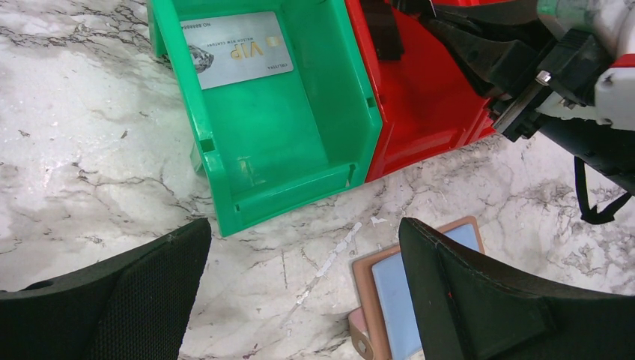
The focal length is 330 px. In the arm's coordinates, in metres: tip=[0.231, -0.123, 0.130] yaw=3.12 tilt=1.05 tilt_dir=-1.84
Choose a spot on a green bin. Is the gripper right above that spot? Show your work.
Green bin: at (285, 118)
Spot straight below the gripper: (259, 223)
Gap right in the image ≈ 0.027 m
Gap up in the image ≈ 0.090 m
Image right, in the arm's axes = (cos(yaw), sin(yaw)) = (cos(3.12), sin(3.12)) = (-1.000, 0.022)
Image up, in the arm's axes = (-sin(yaw), cos(yaw)) = (-0.022, -1.000)
Move = gap right × image right + gap up × image up = 0.027 × (-1.000, 0.022) + 0.090 × (-0.022, -1.000) = (-0.029, -0.089) m
New position = tip + move = (0.231, -0.123) + (-0.029, -0.089) = (0.202, -0.212) m
Length of the move = √((-0.029)² + (-0.089)²) = 0.094 m
Lined up (within 0.02 m)? 0.094 ≥ 0.02, so no
